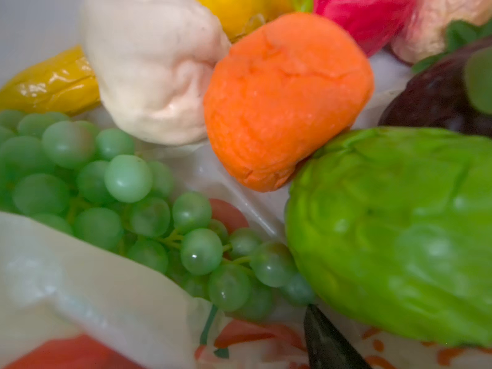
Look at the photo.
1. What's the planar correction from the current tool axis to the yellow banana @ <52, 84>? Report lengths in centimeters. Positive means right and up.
[-11.3, 8.8]
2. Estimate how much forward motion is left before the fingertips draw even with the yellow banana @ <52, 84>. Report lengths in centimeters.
7.9
